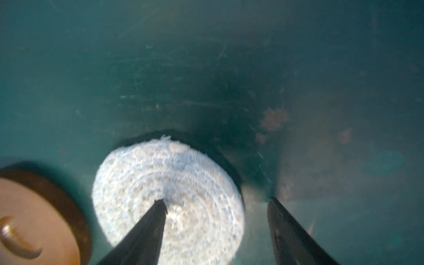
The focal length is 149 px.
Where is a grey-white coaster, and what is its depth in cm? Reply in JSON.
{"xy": [183, 183], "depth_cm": 9.6}
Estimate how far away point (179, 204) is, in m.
0.099
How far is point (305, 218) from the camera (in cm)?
9.9
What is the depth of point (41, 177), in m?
0.111
